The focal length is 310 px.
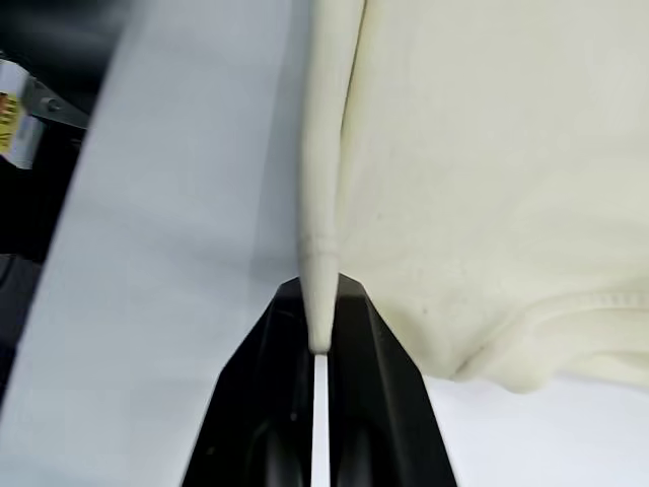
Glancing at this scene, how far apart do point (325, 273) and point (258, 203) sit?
54 mm

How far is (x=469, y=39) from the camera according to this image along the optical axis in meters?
0.11

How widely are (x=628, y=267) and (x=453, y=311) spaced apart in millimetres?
78

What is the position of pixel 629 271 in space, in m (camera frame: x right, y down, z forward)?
(0.120, 0.005, 0.119)

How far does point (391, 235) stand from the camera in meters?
0.10

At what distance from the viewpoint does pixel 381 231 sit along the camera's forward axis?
10.0 cm

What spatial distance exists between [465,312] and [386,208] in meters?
0.04

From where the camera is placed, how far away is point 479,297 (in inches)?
4.18

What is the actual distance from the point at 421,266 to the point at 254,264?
5.9cm

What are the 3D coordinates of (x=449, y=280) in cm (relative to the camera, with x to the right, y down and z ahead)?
(4.3, 0.7, 10.5)

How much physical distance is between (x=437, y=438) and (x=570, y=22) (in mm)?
150

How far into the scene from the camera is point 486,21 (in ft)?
0.35

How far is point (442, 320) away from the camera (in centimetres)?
10.4

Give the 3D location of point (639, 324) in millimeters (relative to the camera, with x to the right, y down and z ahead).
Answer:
(124, 25, 119)

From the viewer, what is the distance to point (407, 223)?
0.333ft

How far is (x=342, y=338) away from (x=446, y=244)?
0.06m

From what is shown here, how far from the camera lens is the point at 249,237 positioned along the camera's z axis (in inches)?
4.43

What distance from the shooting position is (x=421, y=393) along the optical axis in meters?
0.06
